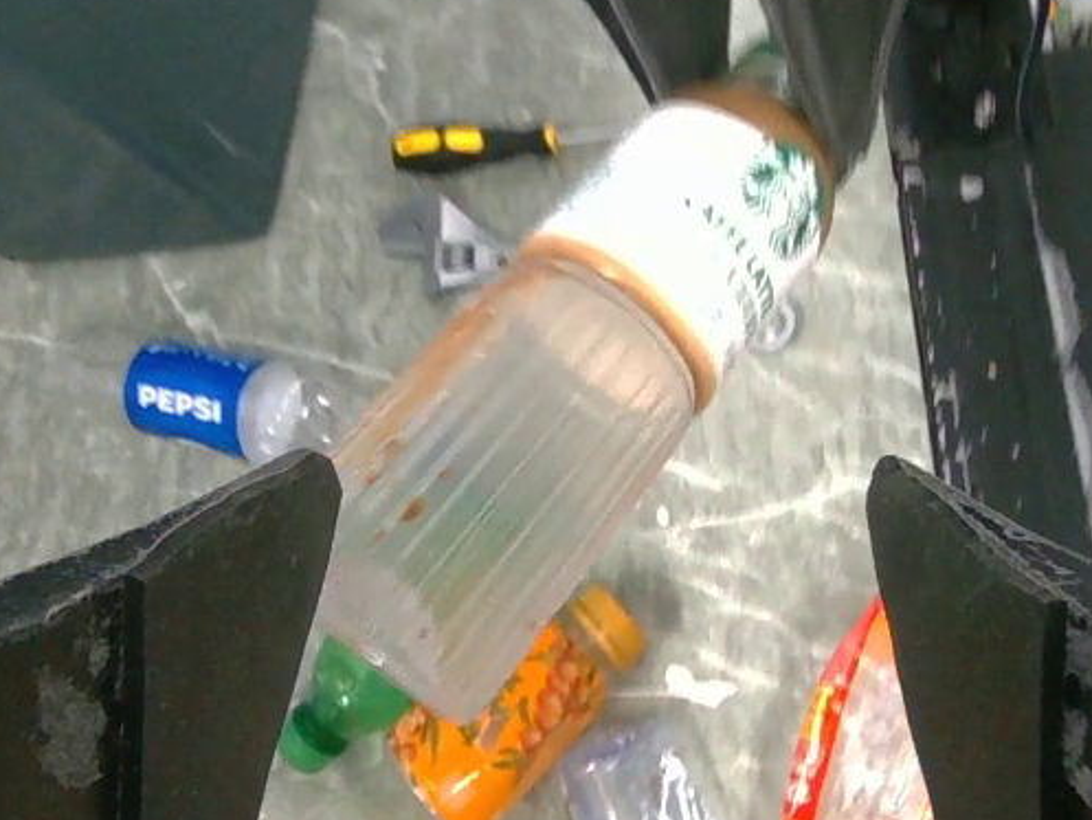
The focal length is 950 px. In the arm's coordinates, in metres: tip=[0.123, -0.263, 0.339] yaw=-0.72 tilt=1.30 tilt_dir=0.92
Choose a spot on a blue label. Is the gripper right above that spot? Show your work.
Blue label: at (183, 385)
Where the gripper would land: (802, 665)
Offset right in the image ≈ -0.316 m
Offset up in the image ≈ 0.142 m
Image right, in the arm's axes = (cos(yaw), sin(yaw)) = (cos(-0.72), sin(-0.72)) = (0.752, -0.659)
Image up, in the arm's axes = (-sin(yaw), cos(yaw)) = (0.659, 0.752)
Move = offset right × image right + offset up × image up = -0.316 × (0.752, -0.659) + 0.142 × (0.659, 0.752) = (-0.144, 0.315) m
Target = tip + move = (0.123, -0.263) + (-0.144, 0.315) = (-0.021, 0.052) m
Distance to move = √((-0.144)² + 0.315²) = 0.346 m
Lined up (within 0.02 m)? 0.346 ≥ 0.02, so no
